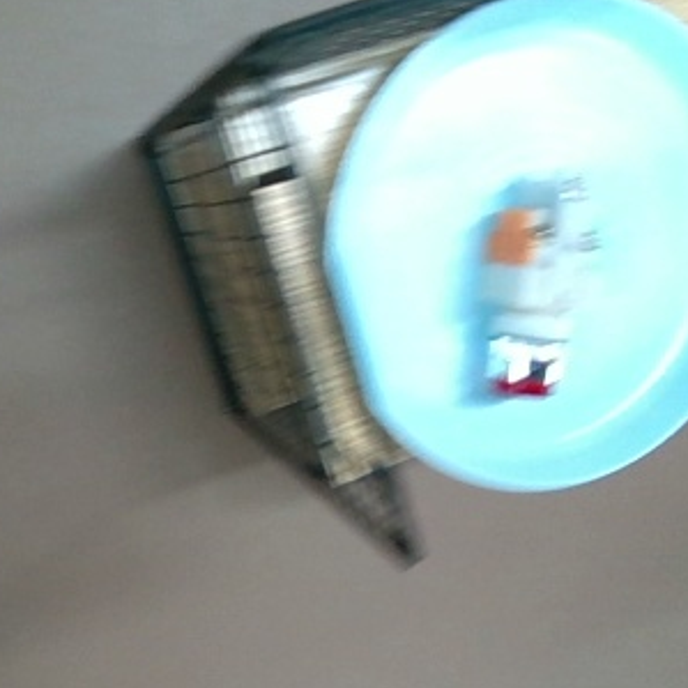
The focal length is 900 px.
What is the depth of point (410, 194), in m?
0.33
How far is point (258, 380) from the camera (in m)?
0.47
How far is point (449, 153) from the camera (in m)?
0.33
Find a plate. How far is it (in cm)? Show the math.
Pixel: (560, 81)
Endpoints: (483, 7), (624, 465)
Size in the image = √((624 - 483)² + (465 - 7)²) = 479 px
Real size ≈ 18.5 cm
Depth = focal length × real size / size in the image = 900 × 18.5 / 479 = 34.8 cm
